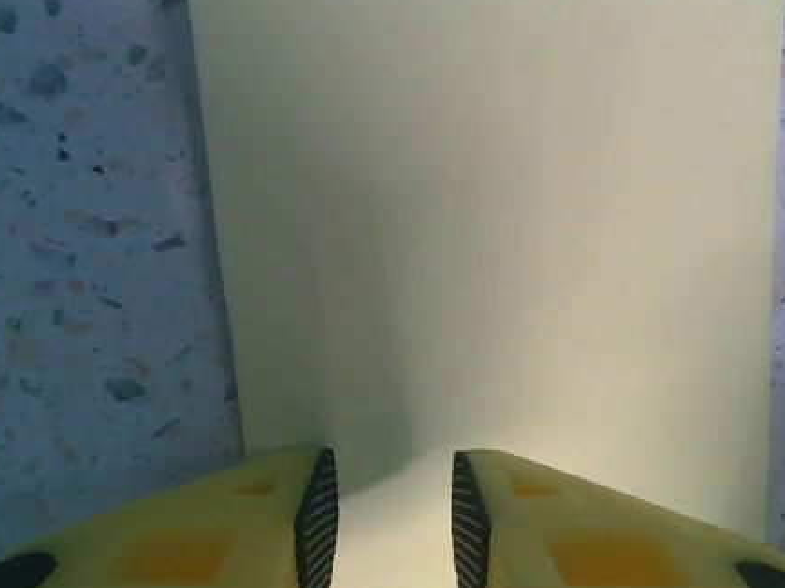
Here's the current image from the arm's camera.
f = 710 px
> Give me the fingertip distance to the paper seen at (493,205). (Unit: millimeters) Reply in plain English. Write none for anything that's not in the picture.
Around 39 millimeters to the paper seen at (493,205).
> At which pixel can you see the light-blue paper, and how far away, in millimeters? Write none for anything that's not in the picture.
none
